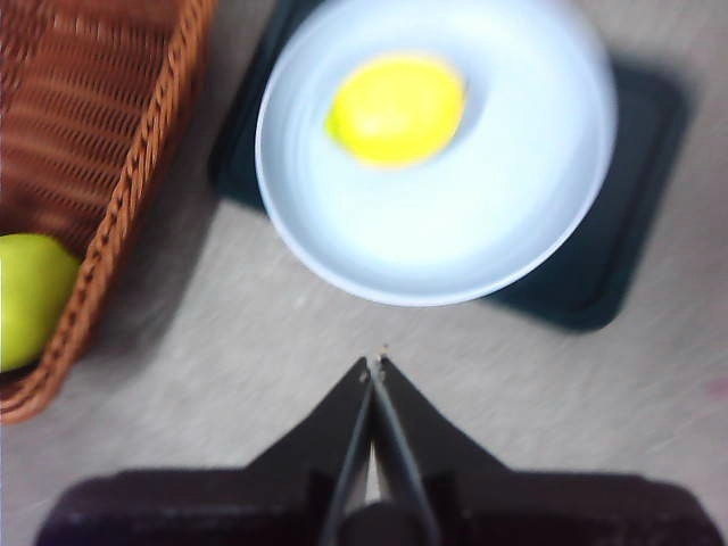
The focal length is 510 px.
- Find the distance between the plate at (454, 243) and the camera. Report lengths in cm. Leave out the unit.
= 29.2
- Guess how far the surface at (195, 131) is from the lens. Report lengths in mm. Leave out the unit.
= 344
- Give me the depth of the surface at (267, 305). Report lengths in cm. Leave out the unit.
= 31.9
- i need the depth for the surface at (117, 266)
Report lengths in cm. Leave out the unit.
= 29.3
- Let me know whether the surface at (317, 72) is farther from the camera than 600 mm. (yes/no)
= No
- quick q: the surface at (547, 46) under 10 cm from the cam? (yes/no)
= No
